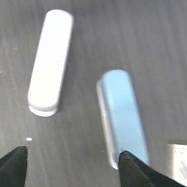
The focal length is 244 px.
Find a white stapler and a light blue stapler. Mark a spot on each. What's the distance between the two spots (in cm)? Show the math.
White stapler: at (51, 63), depth ≈ 22.4 cm
Light blue stapler: at (123, 115), depth ≈ 23.7 cm
Difference in the image plane ≈ 8.4 cm
Depth difference = 23.7 - 22.4 = 1.3 cm
Distance = sqrt(difference in the image plane^2 + depth difference^2) = sqrt(8.4^2 + 1.3^2) = 8.5 cm
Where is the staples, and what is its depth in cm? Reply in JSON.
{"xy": [183, 165], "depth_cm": 27.1}
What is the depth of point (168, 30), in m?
0.29
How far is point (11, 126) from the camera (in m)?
0.27
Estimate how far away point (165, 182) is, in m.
0.09
